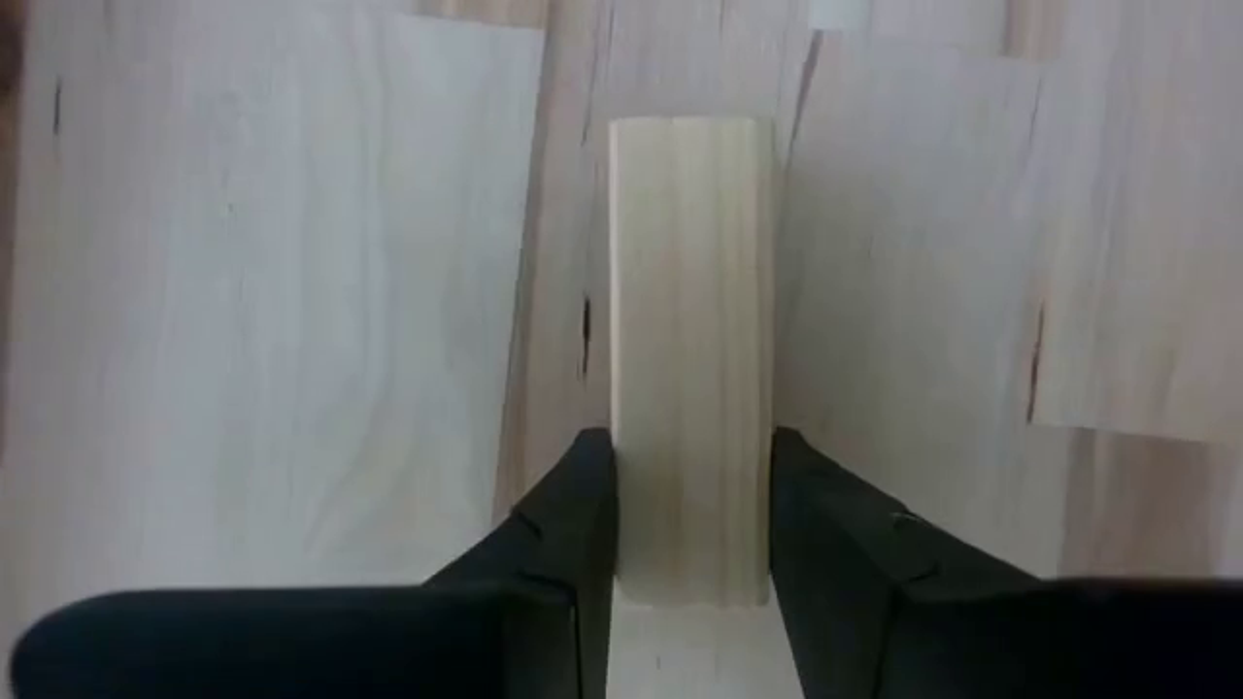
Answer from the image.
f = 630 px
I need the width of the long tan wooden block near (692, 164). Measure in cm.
Approx. 2.3 centimetres
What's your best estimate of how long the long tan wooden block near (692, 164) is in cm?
Approx. 7.0 centimetres
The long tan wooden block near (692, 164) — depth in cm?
Approx. 9.0 centimetres
